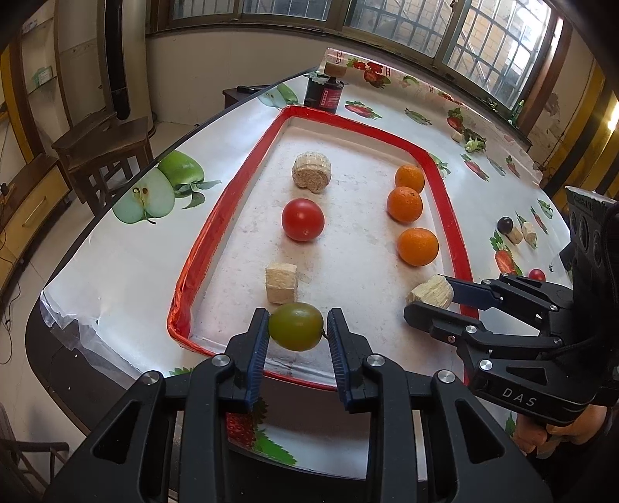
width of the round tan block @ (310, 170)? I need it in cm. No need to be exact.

around 4 cm

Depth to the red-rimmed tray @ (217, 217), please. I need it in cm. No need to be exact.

around 15 cm

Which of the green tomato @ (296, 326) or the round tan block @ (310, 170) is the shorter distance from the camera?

the green tomato

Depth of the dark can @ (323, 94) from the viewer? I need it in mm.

around 312 mm

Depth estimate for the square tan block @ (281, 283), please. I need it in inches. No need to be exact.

around 5 in

